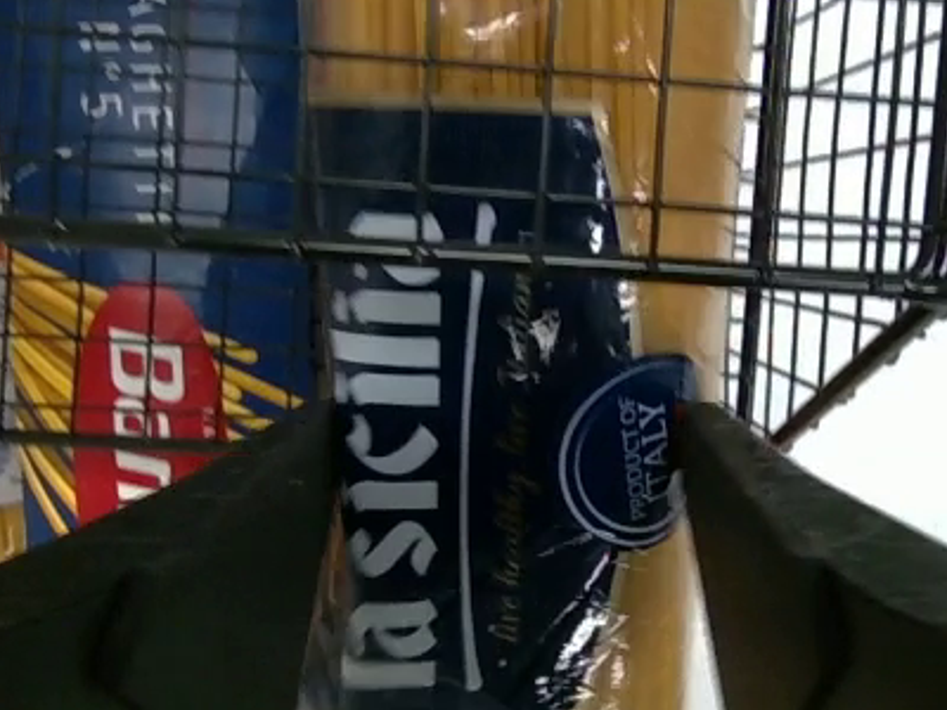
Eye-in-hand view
<question>hey, in this photo is the red logo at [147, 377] on the left or right side of the blue-labelled spaghetti bag at [505, 448]?</question>
<answer>left</answer>
<question>Can you tell me whether moving the gripper 10mm forward would leave its fingertips short of the red logo? Write 1 for yes and 0 for no.</question>
<answer>1</answer>
